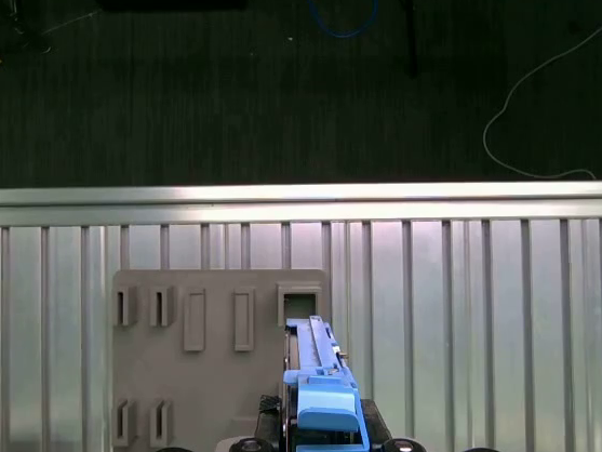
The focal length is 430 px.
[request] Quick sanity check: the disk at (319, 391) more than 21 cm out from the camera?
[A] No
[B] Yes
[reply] [A]
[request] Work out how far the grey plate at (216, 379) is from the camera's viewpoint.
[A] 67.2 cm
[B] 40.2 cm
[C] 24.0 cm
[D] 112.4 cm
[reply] [B]
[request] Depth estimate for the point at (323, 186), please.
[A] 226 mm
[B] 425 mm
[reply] [B]
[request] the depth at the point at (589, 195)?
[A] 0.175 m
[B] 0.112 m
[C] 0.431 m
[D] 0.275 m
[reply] [C]
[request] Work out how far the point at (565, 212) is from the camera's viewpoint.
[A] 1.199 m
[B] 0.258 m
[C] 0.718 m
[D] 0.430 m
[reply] [D]
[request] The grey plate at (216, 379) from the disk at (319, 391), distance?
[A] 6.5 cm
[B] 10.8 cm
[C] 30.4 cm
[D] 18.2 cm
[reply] [C]
